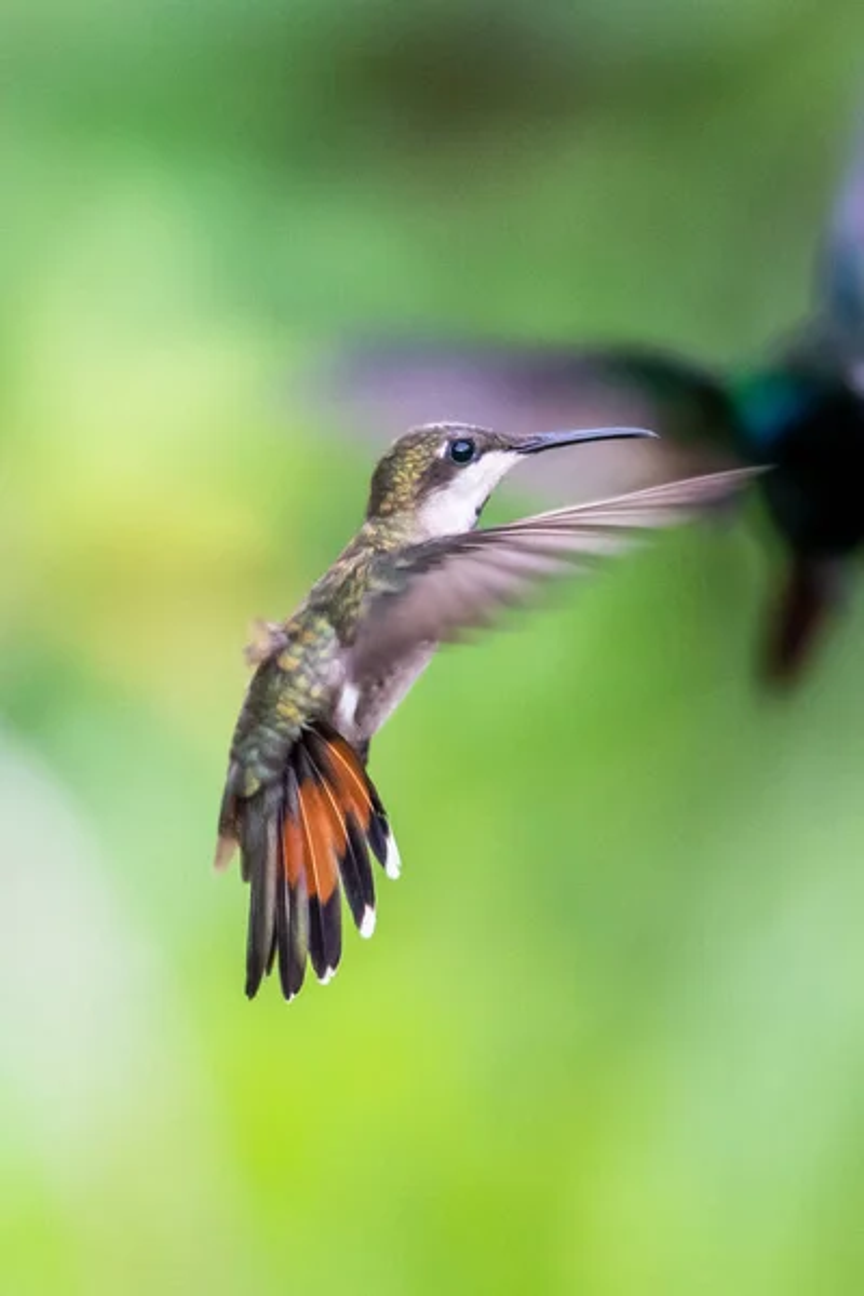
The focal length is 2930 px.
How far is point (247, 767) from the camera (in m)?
0.29
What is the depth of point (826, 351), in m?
0.38
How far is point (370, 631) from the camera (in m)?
0.27
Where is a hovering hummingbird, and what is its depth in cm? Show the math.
Position in the image: (381, 662)
Opposite edges: (247, 990), (549, 433)
Size in the image = √((549 - 247)² + (990 - 433)²) = 634 px
Physical size ≈ 6.0 cm
Distance from the camera = focal length × physical size / size in the image = 2930 × 6.0 / 634 = 27.7 cm
